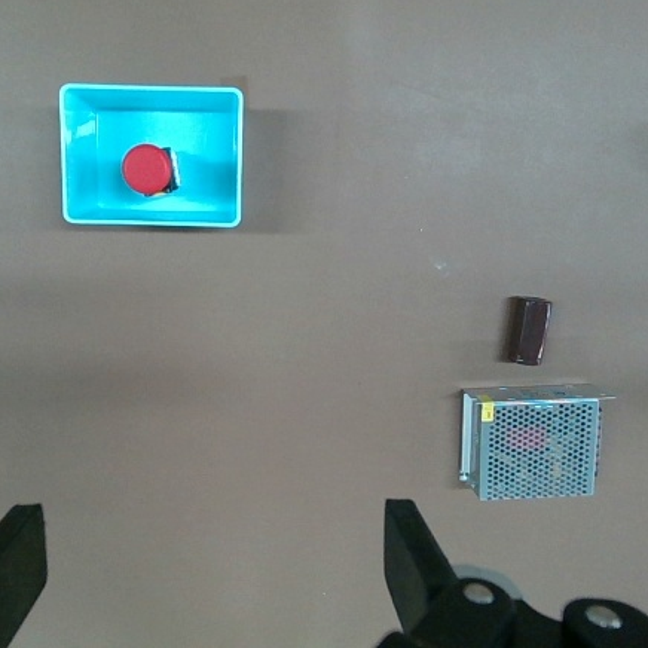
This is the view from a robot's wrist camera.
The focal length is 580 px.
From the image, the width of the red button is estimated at 4 centimetres.
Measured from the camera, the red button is 46 centimetres away.
